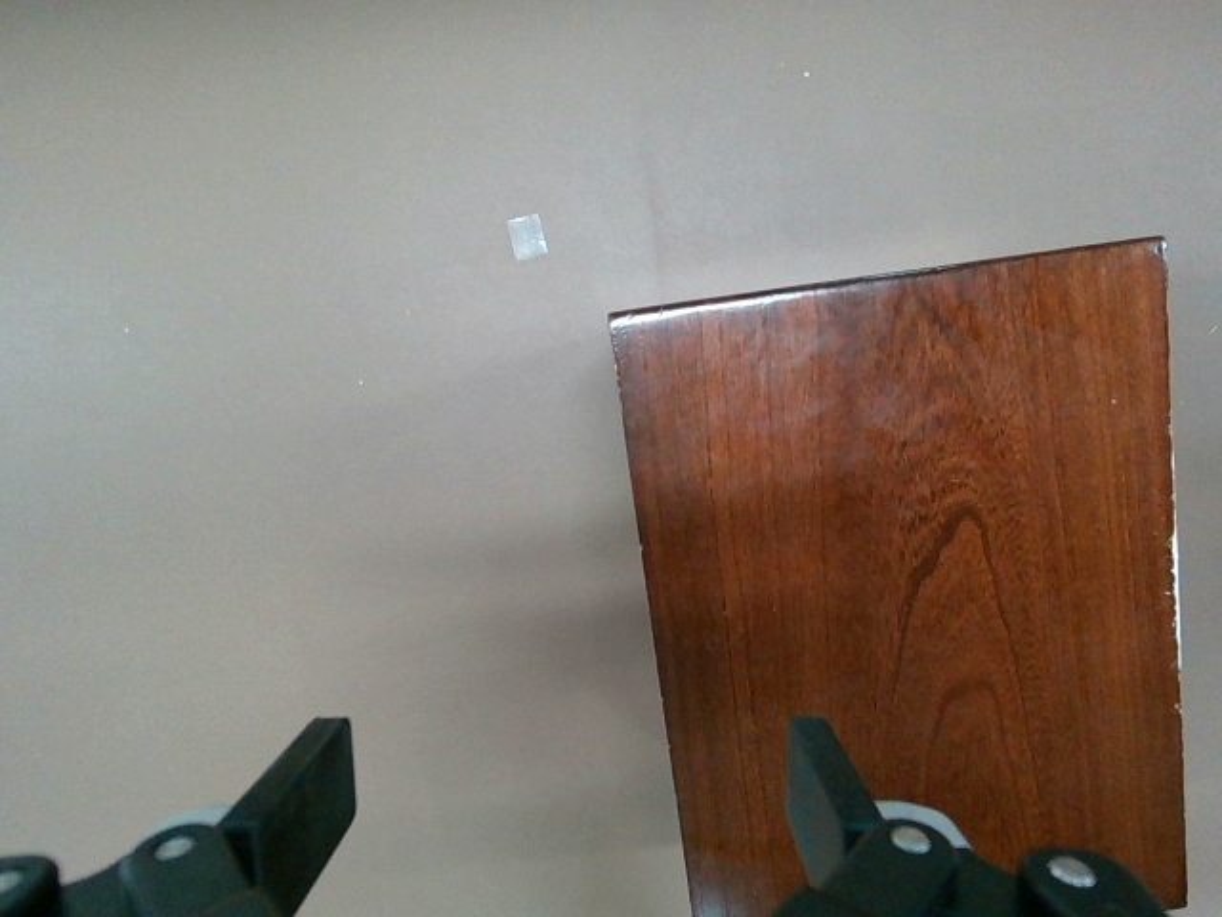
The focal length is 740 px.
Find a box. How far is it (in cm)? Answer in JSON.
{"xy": [919, 574], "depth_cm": 35.6}
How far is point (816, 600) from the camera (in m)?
0.359
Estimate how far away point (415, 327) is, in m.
0.549
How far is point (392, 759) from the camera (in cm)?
60.0
